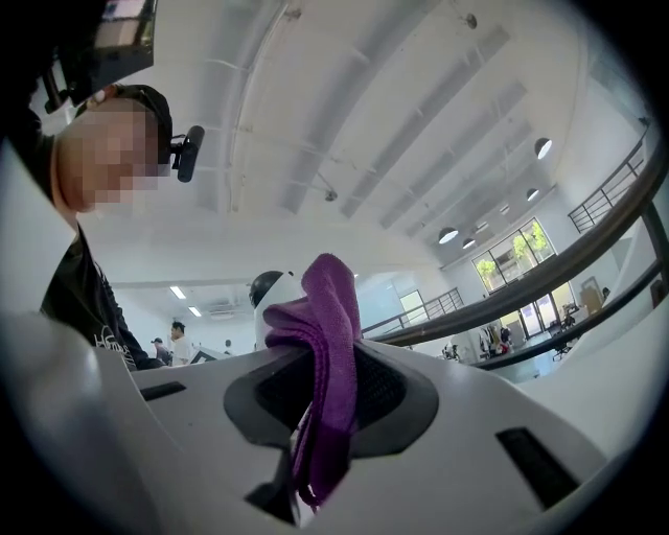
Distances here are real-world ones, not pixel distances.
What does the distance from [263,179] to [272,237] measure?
3.561 ft

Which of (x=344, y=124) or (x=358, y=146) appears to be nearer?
(x=344, y=124)

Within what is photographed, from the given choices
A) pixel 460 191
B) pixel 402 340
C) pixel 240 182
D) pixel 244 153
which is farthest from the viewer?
pixel 460 191

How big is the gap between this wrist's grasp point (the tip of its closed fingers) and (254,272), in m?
2.813

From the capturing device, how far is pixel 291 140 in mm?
1973

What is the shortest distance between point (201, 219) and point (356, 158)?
3127 millimetres

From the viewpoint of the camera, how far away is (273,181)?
8.140 ft

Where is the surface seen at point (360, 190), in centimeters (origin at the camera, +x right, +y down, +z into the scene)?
(60.9, -175.7, 354.9)

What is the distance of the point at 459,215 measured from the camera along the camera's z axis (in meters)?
4.670

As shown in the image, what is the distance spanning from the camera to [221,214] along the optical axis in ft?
8.109

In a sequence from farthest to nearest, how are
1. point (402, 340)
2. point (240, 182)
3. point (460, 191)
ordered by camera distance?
1. point (460, 191)
2. point (240, 182)
3. point (402, 340)

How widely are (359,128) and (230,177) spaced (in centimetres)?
225.9

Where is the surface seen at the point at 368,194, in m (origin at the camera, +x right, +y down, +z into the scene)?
(0.802, -1.643, 3.523)

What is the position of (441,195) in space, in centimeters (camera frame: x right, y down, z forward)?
(323.0, -206.2, 402.0)

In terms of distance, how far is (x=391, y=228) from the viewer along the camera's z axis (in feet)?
16.881

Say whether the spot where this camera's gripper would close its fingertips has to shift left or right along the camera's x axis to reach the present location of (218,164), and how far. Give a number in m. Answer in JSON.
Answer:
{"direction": "left", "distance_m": 1.648}

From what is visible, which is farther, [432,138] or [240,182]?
[432,138]

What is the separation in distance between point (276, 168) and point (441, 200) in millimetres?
4723

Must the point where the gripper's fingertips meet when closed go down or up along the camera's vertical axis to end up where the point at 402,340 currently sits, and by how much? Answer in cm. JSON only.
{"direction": "down", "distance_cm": 29.4}

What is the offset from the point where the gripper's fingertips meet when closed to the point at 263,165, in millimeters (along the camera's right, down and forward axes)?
(-1120, -1627, 2052)

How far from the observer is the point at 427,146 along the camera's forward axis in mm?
2722

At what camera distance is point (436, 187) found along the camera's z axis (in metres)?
3.719

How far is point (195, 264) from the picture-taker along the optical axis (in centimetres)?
203.3

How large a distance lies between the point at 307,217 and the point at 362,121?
2235 mm

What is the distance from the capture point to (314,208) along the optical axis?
136.37 inches

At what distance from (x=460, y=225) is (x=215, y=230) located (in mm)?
7482

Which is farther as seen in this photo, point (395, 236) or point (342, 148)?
point (395, 236)
